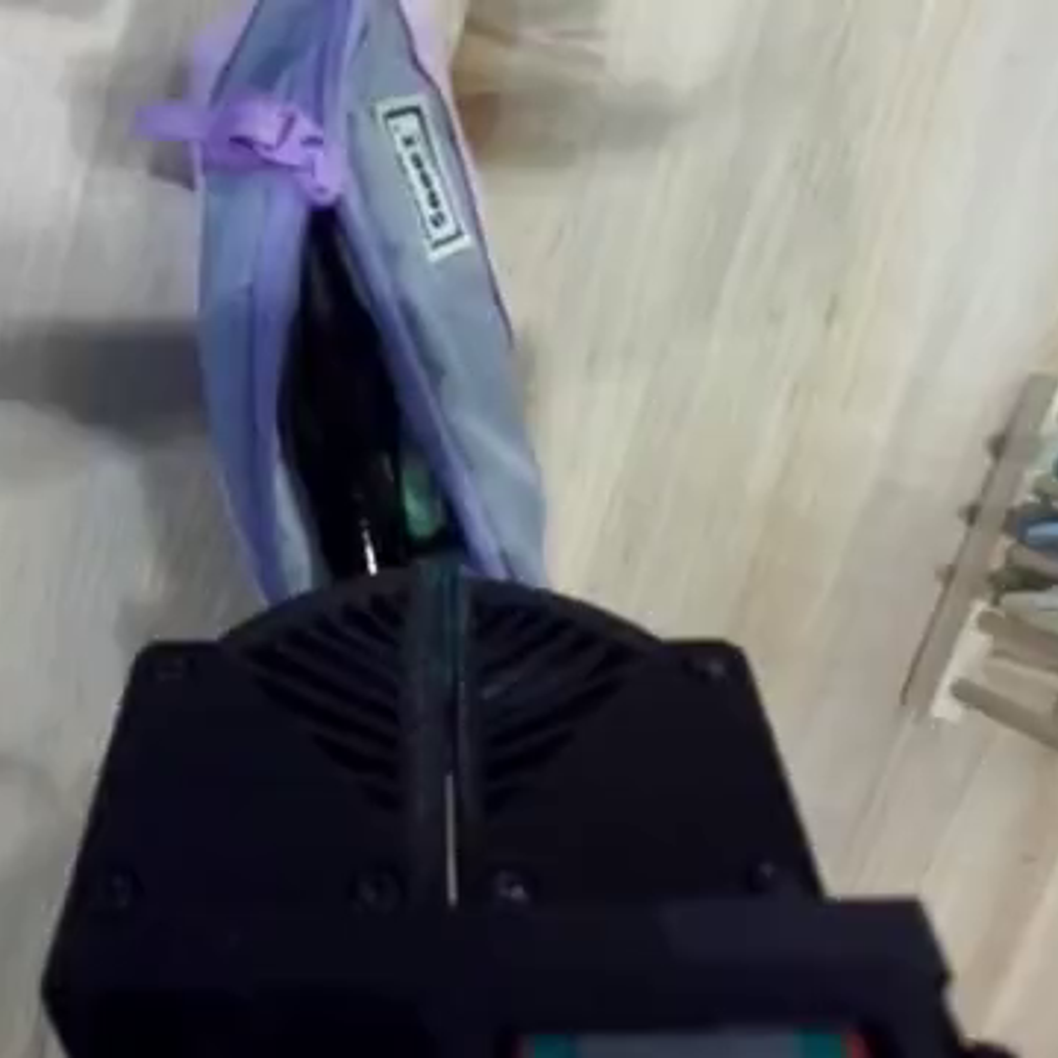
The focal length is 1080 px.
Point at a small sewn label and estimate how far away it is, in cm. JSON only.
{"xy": [407, 121], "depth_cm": 26.4}
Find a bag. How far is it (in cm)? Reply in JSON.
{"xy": [315, 119], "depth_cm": 22.7}
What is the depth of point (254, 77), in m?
0.236
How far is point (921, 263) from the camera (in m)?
0.365
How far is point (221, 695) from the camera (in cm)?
14.4
